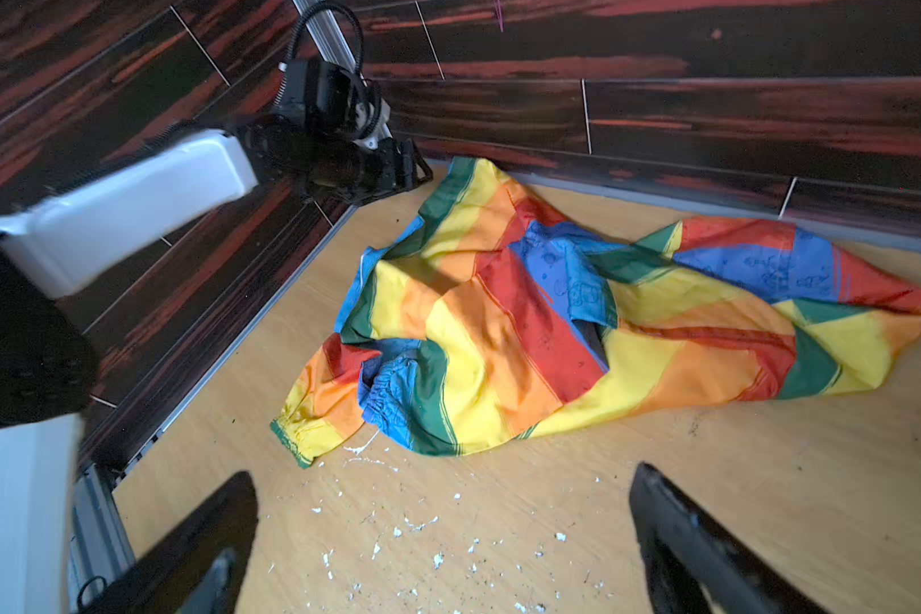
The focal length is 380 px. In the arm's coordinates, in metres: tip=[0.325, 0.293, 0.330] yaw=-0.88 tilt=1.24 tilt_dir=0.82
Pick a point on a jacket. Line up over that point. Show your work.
Jacket: at (560, 335)
Spot straight below the gripper: (560, 605)
Error right in the image ~ 0.049 m
Error up in the image ~ 0.191 m
Image right, in the arm's axes = (cos(yaw), sin(yaw)) = (cos(-0.88), sin(-0.88)) = (0.637, -0.771)
Image up, in the arm's axes = (-sin(yaw), cos(yaw)) = (0.771, 0.637)
Move = error right * image right + error up * image up = 0.049 * (0.637, -0.771) + 0.191 * (0.771, 0.637) = (0.178, 0.084) m
New position = tip + move = (0.325, 0.293) + (0.178, 0.084) = (0.503, 0.377) m
Distance to move = sqrt(0.178**2 + 0.084**2) = 0.197 m
Lined up before moving (within 0.02 m)? 0.197 >= 0.02, so no
